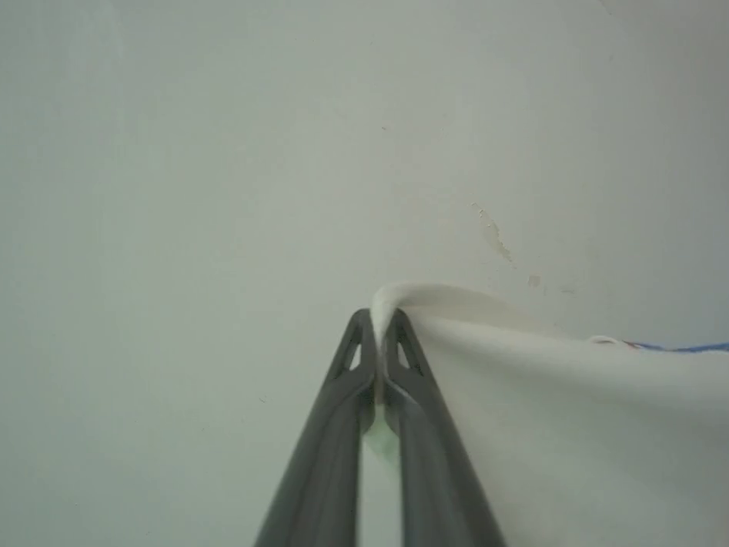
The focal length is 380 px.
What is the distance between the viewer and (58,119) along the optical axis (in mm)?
425

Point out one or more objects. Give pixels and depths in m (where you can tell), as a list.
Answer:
- pale wall (132, 190): 0.426 m
- white sleeve (593, 427)

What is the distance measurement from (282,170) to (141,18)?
0.23 metres

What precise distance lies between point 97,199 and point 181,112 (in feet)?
0.43

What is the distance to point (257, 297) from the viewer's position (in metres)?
0.43

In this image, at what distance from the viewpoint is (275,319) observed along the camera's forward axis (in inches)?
17.03

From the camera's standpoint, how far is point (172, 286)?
421 mm

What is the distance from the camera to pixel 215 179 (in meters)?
0.43

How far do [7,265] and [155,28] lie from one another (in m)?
0.30

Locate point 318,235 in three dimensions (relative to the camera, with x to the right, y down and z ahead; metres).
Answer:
(-0.052, -0.043, 0.438)

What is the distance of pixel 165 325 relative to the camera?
0.42 metres

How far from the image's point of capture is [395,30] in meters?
0.47

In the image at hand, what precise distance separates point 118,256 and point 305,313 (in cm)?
20.5

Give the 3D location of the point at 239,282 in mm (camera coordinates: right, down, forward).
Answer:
(-137, 10, 427)

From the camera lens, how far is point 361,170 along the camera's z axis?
0.45 meters
